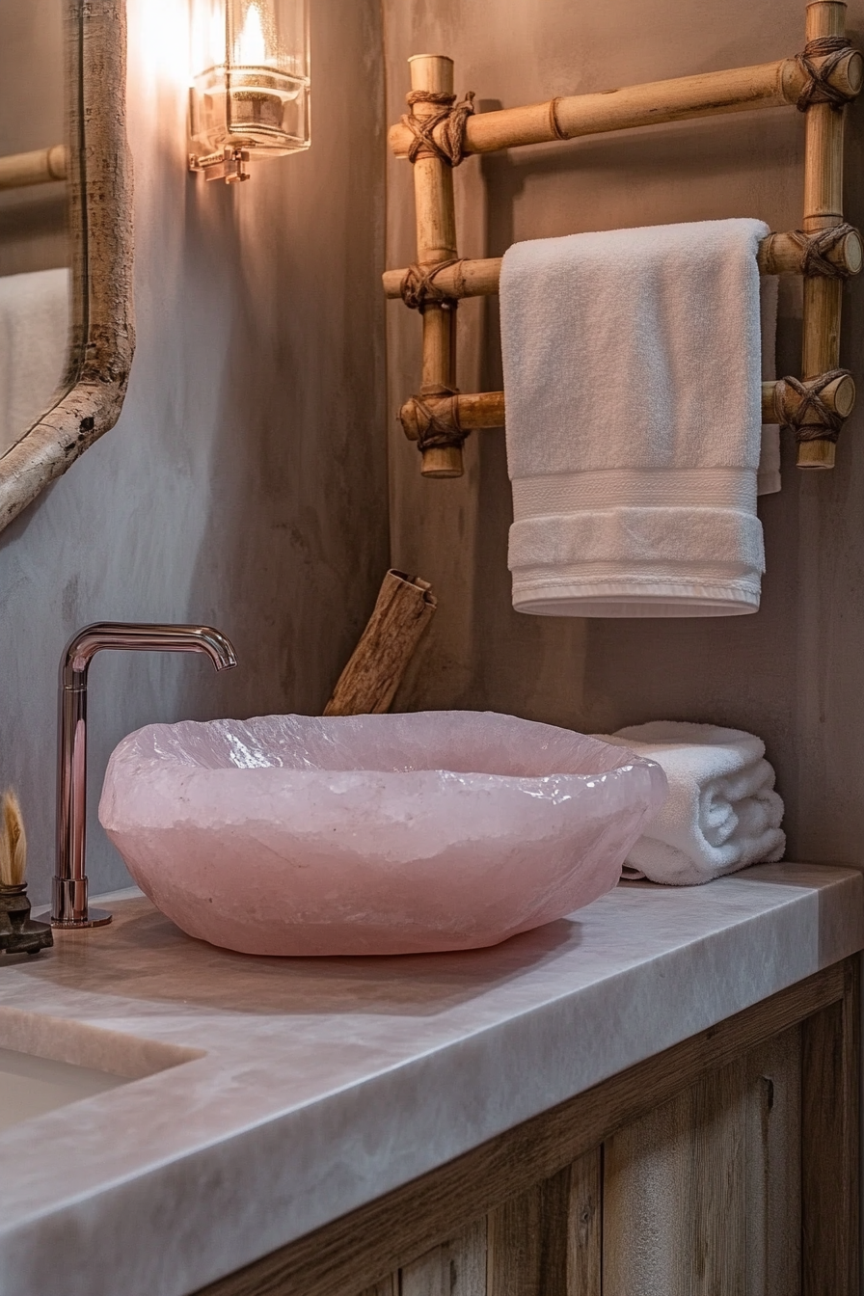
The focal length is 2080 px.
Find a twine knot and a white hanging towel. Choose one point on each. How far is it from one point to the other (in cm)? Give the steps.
Twine knot: pixel (808, 407), depth ≈ 187.8 cm
White hanging towel: pixel (634, 421), depth ≈ 190.1 cm
Gap in the image plane ≈ 15.6 cm
Depth gap = 190.1 - 187.8 = 2.3 cm
Total distance = sqrt(gap in the image plane^2 + depth gap^2) = sqrt(15.6^2 + 2.3^2) = 15.8 cm
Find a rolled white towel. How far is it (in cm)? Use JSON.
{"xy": [705, 802], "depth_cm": 183.3}
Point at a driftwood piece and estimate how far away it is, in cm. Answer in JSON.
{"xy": [384, 647], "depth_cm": 206.7}
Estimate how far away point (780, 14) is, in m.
1.96
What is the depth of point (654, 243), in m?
1.90
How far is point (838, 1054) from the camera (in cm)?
189.9
